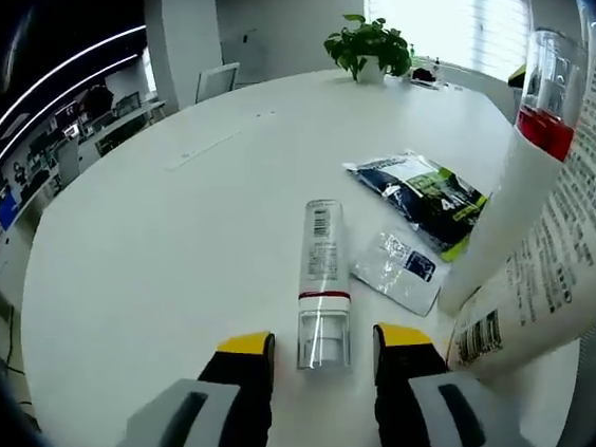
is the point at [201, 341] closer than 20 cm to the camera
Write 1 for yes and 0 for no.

1

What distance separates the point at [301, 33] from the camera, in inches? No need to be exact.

75 in or so.

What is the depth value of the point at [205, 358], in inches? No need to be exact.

4 in from the camera.

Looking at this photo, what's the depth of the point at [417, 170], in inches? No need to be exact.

The point at [417, 170] sits about 9 in away.

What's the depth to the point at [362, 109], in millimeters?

The point at [362, 109] sits about 444 mm away.

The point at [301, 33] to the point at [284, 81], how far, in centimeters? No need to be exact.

Roughly 185 cm.

